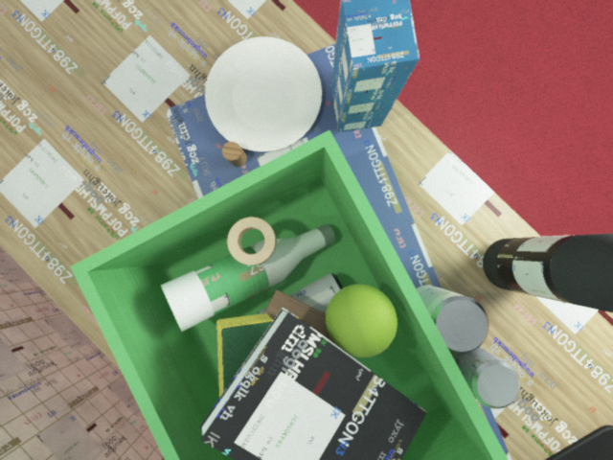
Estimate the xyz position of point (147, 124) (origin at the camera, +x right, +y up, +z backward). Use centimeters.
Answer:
(-24.3, 16.1, -54.8)

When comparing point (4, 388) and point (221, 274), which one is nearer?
point (221, 274)

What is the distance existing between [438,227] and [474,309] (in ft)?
0.516

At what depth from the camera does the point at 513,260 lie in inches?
17.72

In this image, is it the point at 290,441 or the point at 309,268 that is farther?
the point at 309,268

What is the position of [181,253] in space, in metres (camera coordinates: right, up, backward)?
(-0.186, -0.035, -0.534)

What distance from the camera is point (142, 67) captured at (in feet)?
1.811

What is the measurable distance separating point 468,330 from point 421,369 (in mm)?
146

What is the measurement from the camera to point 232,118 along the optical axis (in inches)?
21.15

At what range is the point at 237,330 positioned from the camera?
14.70 inches

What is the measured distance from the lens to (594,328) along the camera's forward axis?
20.62 inches

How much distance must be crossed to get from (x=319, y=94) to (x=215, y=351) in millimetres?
406

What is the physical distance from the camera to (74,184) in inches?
21.44

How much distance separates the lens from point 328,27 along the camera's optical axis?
127.1 centimetres

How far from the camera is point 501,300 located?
1.731 ft

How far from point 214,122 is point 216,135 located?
22mm

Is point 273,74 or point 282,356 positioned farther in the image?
point 273,74
